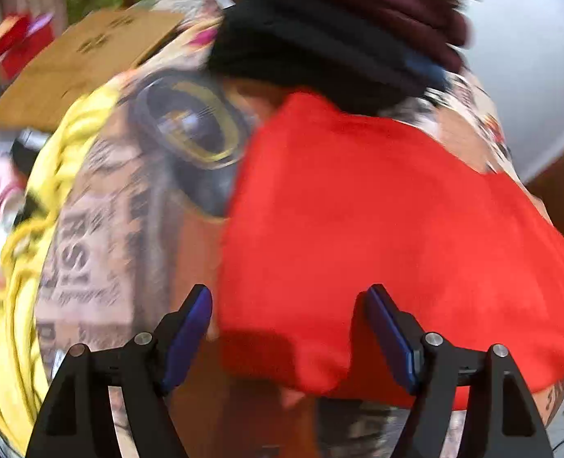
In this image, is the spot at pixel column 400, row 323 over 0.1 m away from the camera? no
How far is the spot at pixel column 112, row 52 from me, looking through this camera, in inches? Roughly 12.5 in from the viewpoint.
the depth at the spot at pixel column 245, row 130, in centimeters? It's about 19.7 cm away.
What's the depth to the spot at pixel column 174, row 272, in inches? Around 5.6 in.
